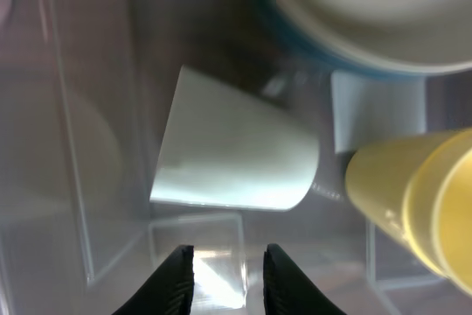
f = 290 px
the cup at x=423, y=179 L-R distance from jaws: right 9.2 cm
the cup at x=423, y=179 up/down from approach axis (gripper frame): up 0.7 cm
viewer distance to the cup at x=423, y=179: 12.7 cm
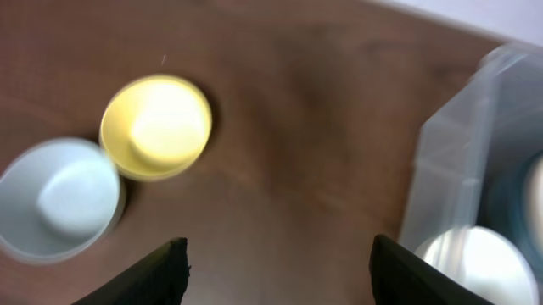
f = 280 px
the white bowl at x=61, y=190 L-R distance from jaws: left 24.7 cm
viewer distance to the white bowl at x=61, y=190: 31.8 cm
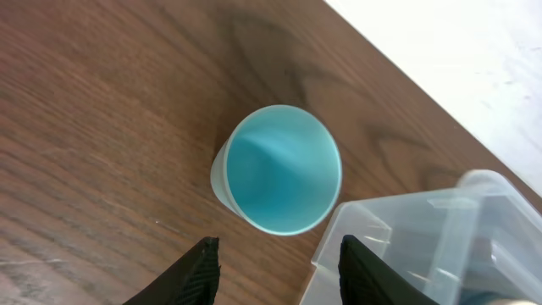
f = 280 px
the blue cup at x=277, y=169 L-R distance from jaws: right 0.4 cm
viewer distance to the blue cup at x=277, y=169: 23.9 cm
